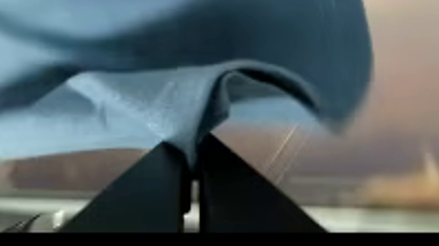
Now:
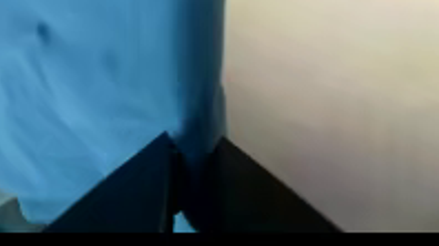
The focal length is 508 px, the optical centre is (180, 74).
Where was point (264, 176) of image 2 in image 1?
on the gripper
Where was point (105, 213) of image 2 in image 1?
on the gripper
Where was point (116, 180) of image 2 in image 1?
on the gripper
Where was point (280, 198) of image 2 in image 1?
on the gripper
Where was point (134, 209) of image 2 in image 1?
on the gripper
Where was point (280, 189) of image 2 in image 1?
on the gripper
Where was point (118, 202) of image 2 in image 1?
on the gripper
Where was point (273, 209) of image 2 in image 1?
on the gripper
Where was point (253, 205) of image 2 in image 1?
on the gripper
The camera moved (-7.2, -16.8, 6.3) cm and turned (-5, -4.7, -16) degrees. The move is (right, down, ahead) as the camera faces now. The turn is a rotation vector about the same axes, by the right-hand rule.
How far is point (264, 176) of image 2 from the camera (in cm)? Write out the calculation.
Same point in image 1: it moves with the camera, so can't triangulate
Depth ≈ 12.4 cm
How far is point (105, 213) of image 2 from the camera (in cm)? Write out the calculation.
Same point in image 1: it moves with the camera, so can't triangulate
Depth ≈ 10.5 cm
